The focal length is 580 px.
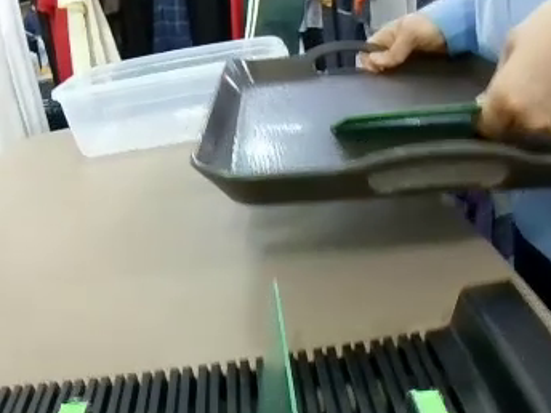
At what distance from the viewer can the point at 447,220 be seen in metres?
0.454

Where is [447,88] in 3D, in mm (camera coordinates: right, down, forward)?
(179, -123, 576)

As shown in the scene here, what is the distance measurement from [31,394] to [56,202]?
1.188ft

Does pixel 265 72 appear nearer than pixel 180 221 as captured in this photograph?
No

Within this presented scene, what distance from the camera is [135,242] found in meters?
0.497

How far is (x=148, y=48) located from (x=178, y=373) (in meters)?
1.799

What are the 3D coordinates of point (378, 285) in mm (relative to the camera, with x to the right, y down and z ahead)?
(69, 52, 379)

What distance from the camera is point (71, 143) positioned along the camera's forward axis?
89.4 centimetres

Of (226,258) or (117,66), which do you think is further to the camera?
(117,66)

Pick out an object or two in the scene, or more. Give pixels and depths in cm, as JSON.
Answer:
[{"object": "tray", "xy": [273, 144], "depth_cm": 50.5}]

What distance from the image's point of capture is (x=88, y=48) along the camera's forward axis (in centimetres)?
193.1

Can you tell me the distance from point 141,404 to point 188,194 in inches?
12.65

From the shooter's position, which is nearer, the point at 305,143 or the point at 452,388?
the point at 452,388

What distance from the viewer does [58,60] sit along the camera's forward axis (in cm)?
200.5

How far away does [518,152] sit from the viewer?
1.087 ft

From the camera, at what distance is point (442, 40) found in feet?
2.058

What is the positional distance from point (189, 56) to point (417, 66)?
1.353ft

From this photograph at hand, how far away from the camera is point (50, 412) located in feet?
0.946
